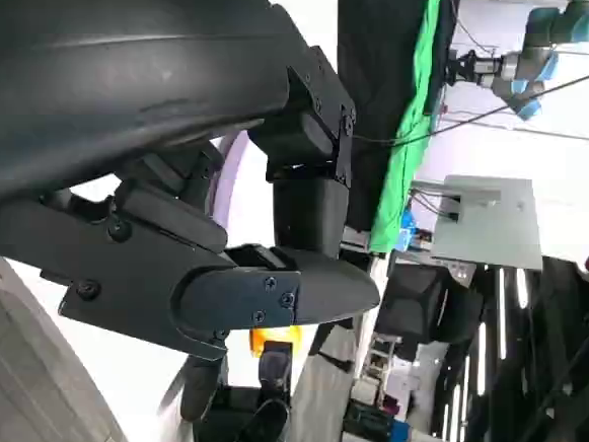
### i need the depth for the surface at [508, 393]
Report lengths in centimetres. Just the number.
513.1

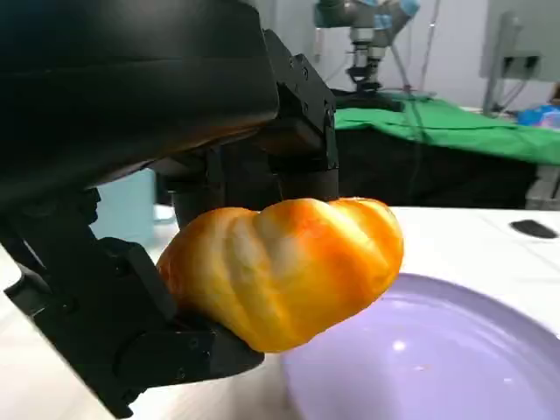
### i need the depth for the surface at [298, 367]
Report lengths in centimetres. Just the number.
23.8

